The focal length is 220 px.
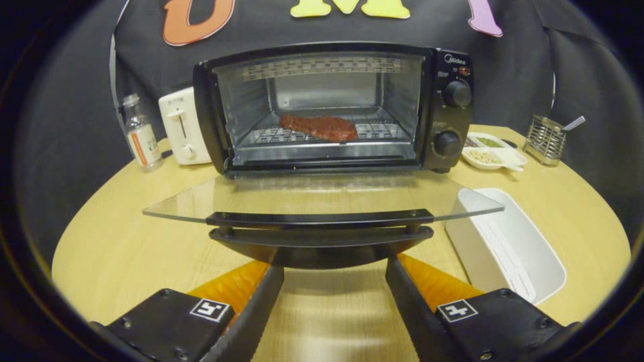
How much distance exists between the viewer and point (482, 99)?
56.4 centimetres

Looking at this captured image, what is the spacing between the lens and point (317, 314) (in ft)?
0.43

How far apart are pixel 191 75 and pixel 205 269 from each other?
0.68m

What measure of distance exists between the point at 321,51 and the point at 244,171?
0.651 feet

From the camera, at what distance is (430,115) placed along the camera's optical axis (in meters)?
0.22

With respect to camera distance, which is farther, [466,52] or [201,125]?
[466,52]

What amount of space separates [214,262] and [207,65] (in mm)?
257

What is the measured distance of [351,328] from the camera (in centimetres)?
11.8

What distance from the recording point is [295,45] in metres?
0.19

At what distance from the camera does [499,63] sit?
462 millimetres

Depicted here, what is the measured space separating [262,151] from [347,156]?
0.12m

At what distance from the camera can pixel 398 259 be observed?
0.13 metres

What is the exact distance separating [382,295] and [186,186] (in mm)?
338

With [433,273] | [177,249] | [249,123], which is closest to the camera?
[433,273]

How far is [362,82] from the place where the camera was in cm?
40.5

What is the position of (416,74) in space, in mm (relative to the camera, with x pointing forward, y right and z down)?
(219, 116, -153)

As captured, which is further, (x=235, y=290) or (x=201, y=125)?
(x=201, y=125)

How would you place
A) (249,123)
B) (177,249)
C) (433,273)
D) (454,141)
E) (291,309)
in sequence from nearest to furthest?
1. (433,273)
2. (291,309)
3. (177,249)
4. (454,141)
5. (249,123)

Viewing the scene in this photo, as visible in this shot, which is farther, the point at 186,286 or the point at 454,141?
the point at 454,141

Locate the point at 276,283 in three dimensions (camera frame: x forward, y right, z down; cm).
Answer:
(11.8, -3.0, 7.4)

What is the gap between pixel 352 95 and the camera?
0.42m

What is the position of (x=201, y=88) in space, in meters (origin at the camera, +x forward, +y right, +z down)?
(0.213, -0.154, -0.129)

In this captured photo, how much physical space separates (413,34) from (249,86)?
0.54 m
